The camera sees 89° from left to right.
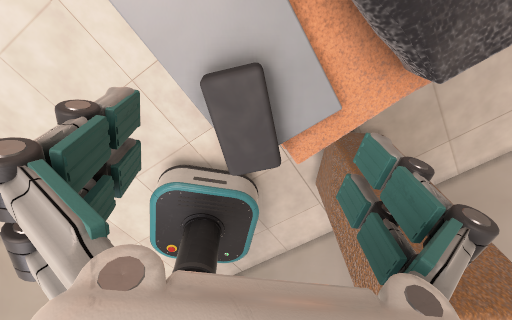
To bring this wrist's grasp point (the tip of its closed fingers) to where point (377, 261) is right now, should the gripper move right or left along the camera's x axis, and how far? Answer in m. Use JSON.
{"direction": "right", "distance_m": 0.059}

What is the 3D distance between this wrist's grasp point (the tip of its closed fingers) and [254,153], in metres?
0.170

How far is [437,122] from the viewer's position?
115.0 centimetres

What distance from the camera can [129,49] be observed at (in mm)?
951

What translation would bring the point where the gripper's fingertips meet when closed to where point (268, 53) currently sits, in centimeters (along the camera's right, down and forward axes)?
(1.7, -11.2, 13.8)

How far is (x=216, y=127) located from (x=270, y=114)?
0.064 metres

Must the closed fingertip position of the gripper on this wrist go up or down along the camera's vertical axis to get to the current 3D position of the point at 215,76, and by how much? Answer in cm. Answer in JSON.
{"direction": "up", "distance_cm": 8.2}

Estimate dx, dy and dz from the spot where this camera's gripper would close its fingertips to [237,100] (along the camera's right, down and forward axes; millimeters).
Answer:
(-17, -59, 134)

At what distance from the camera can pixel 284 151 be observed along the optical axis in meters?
1.201

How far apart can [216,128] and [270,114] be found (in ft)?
0.210

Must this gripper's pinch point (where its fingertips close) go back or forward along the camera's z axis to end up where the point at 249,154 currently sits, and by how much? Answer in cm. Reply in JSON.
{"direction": "forward", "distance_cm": 17.1}

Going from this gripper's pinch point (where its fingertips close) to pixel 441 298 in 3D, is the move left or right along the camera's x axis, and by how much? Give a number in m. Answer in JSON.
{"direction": "right", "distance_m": 0.044}

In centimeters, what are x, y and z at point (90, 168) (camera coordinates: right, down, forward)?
(-5.9, 0.3, 9.3)

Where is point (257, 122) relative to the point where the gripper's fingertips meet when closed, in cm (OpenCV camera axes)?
(0.5, -3.7, 14.9)

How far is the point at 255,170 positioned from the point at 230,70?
12.5cm

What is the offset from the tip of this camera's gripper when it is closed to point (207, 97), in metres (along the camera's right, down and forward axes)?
(-0.049, -0.062, 0.132)

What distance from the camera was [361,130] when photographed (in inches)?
45.57

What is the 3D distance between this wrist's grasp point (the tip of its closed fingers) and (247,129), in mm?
156

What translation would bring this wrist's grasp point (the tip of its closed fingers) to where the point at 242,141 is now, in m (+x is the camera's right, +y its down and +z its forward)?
(-0.013, -0.017, 0.161)

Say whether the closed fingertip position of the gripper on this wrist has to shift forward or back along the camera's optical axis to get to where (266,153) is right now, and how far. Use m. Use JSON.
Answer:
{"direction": "forward", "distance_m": 0.171}
